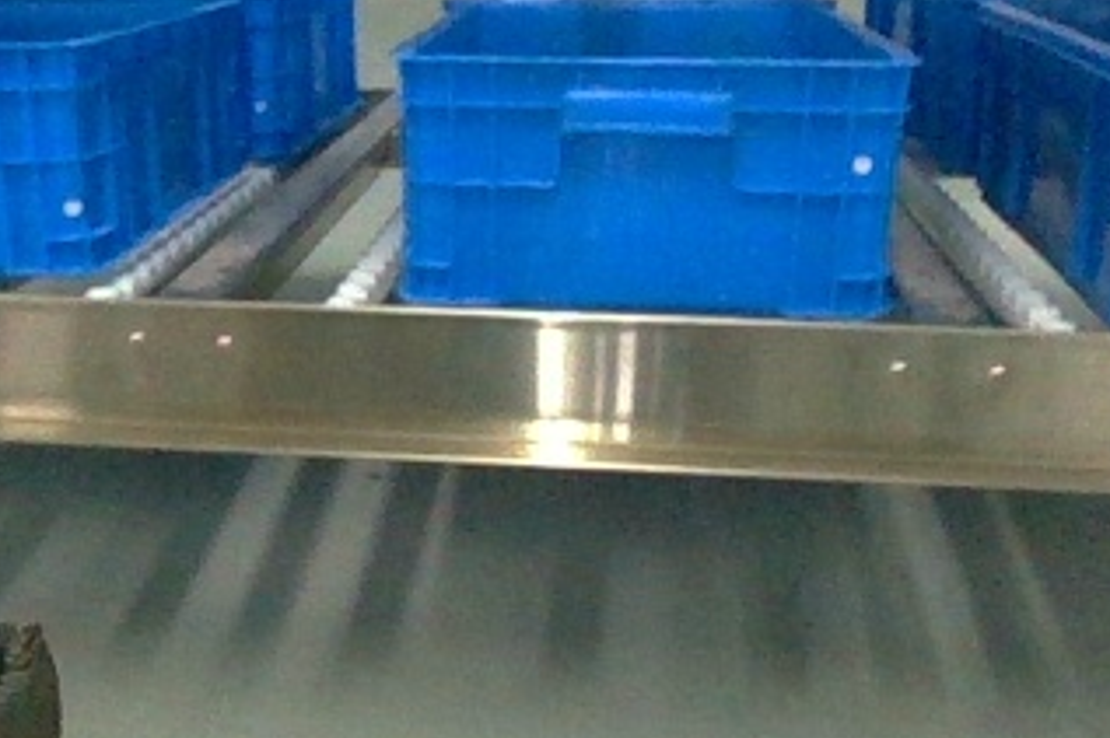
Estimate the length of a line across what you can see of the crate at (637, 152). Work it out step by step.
Physical span ~ 30.3 cm
Edge pixels: (404, 144), (894, 162)
Span in the image = sqrt((894 - 404)**2 + (162 - 144)**2) = 490 px
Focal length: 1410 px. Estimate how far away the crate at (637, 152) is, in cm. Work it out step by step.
Depth = focal length * physical span / span in the image = 1410 * 30.3 / 490 = 87.2 cm
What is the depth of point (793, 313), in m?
0.906
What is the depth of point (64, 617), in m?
1.400
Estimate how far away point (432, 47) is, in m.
0.979
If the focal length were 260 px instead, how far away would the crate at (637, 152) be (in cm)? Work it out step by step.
Depth = focal length * physical span / span in the image = 260 * 30.3 / 490 = 16.1 cm
